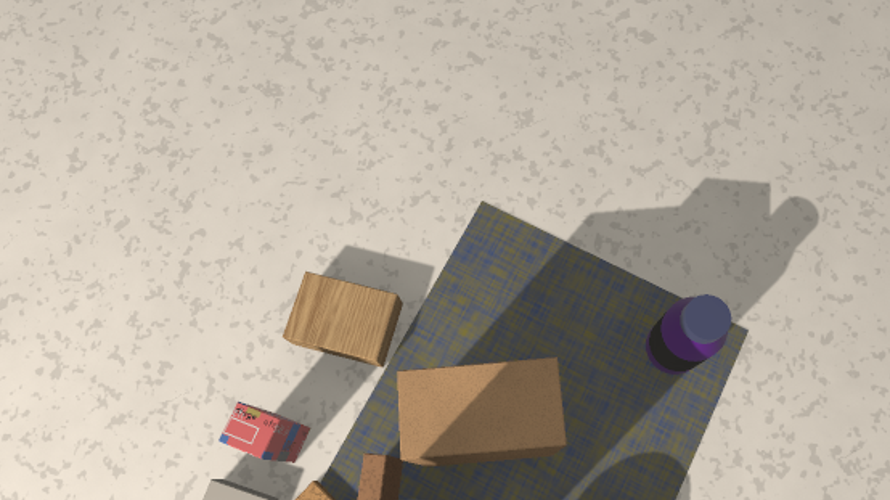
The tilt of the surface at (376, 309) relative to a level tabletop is 0 degrees.
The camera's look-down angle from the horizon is 70 degrees.
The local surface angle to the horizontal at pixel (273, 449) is 89 degrees.
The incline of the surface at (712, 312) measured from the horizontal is 0 degrees.
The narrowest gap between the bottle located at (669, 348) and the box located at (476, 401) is 3.3 inches.
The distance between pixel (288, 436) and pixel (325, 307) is 3.8 inches.
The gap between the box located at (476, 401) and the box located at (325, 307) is 1.6 inches.
